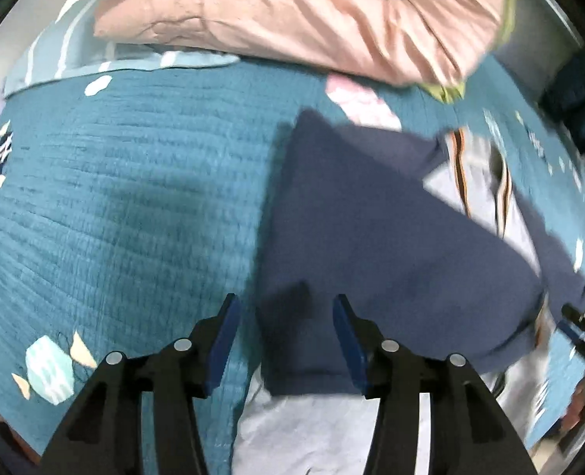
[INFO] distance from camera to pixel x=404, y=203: 17.4 centimetres
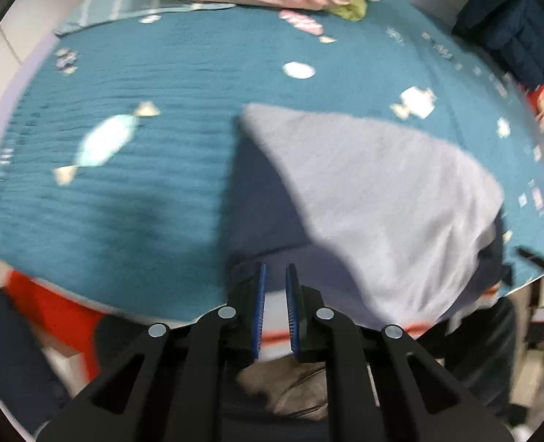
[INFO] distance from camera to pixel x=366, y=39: 33.4 centimetres
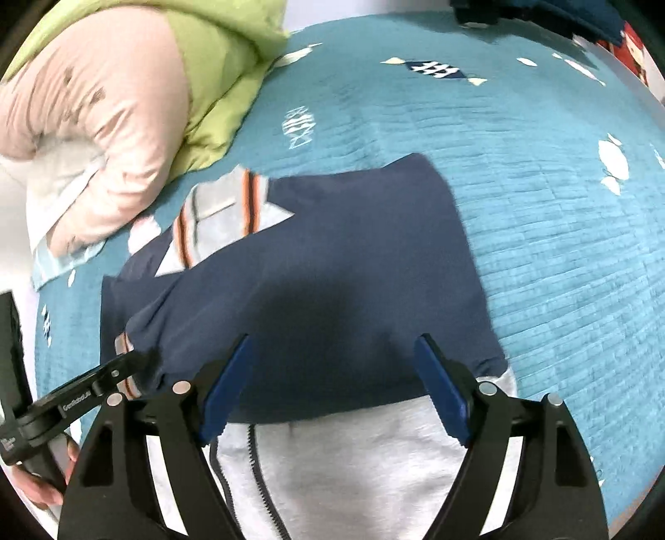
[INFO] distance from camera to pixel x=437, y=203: 20.4 centimetres
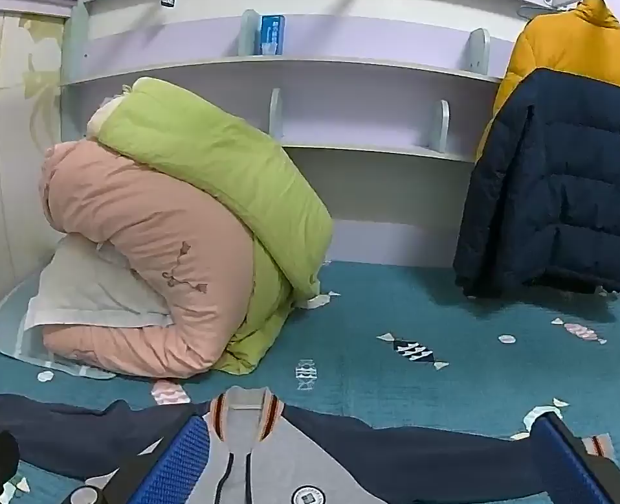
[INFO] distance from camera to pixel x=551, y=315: 98.4 centimetres
